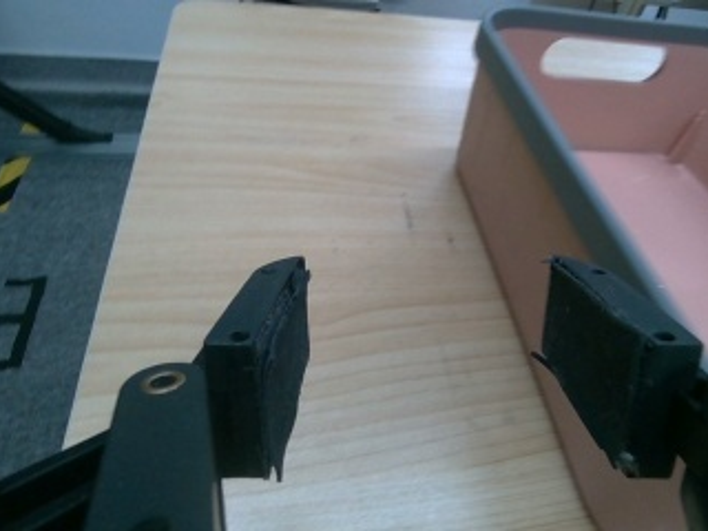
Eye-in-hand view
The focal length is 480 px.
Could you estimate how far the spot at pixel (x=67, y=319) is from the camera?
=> 0.844 m.
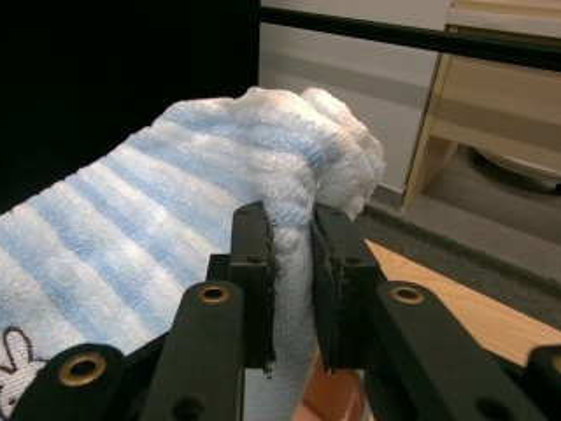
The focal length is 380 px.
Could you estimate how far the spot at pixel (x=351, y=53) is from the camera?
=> 1.314 m.
